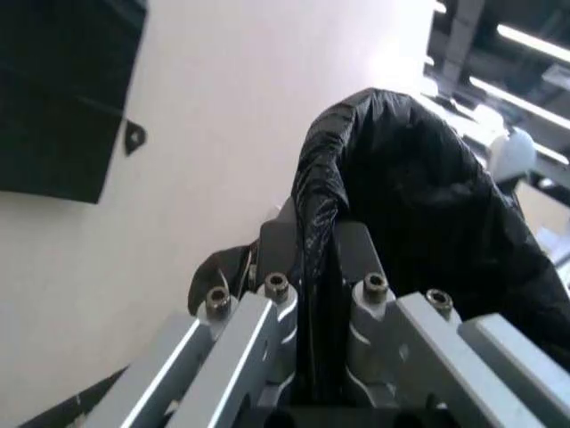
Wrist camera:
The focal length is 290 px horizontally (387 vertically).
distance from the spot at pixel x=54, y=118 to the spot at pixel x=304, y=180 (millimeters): 387
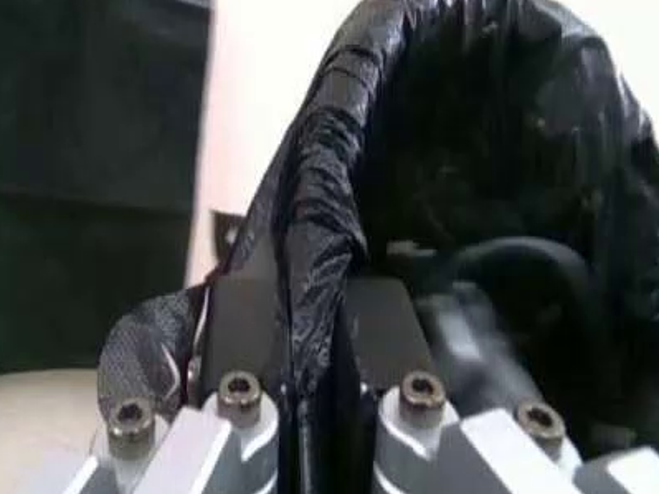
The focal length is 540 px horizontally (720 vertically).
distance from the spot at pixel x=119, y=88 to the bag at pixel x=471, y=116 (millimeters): 304
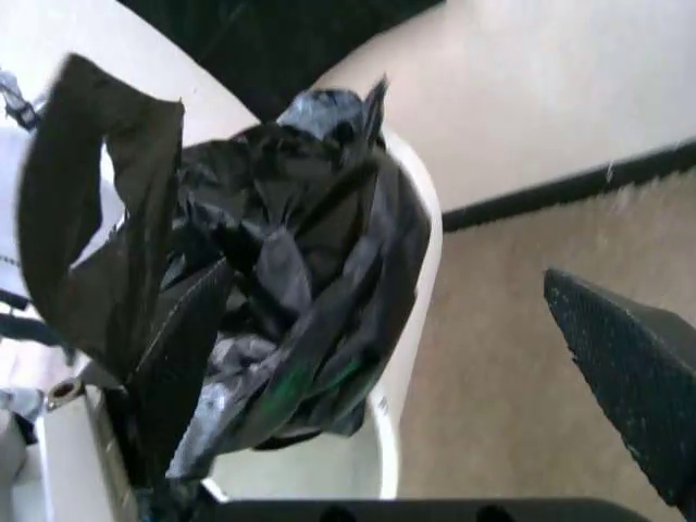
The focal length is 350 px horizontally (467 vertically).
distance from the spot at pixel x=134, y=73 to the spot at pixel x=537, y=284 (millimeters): 712
